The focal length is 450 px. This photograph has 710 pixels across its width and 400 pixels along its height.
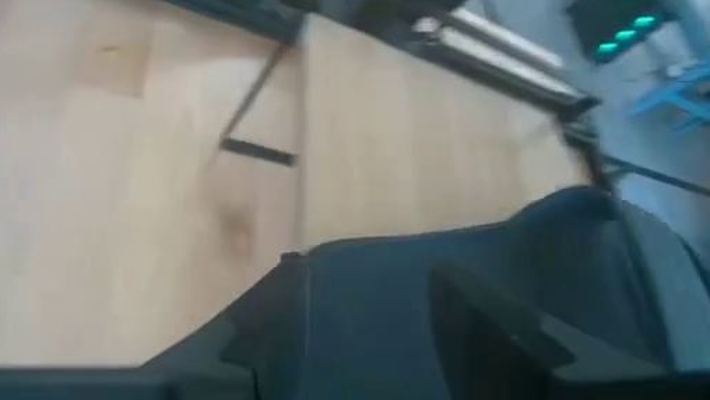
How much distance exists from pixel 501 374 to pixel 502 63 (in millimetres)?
604

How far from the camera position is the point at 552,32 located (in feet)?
10.030

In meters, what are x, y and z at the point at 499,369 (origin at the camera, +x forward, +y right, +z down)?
(0.076, 0.024, 0.028)

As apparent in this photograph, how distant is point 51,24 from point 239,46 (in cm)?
14.4

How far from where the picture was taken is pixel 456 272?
9.5cm

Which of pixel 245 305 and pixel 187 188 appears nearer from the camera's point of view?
pixel 245 305

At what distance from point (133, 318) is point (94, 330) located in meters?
0.022

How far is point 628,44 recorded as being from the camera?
3.049 m

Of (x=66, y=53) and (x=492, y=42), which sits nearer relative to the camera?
(x=66, y=53)

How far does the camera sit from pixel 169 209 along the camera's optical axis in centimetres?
30.8

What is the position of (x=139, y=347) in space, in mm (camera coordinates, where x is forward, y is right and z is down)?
(263, -128, 87)

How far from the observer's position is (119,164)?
302mm

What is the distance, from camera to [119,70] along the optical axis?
12.98 inches

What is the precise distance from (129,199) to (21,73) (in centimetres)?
11.0

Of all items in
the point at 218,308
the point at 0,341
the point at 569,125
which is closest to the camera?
the point at 0,341

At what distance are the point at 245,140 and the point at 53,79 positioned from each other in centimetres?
13.7

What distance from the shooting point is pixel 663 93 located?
303.8cm

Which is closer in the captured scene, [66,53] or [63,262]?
[63,262]

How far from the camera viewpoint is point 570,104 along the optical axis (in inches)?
26.23

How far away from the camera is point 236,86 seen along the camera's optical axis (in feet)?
1.252

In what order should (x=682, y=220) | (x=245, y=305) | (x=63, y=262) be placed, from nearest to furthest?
(x=245, y=305) < (x=63, y=262) < (x=682, y=220)

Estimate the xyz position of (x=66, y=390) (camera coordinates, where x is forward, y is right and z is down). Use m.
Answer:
(0.035, -0.023, 0.015)

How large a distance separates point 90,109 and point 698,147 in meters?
4.184
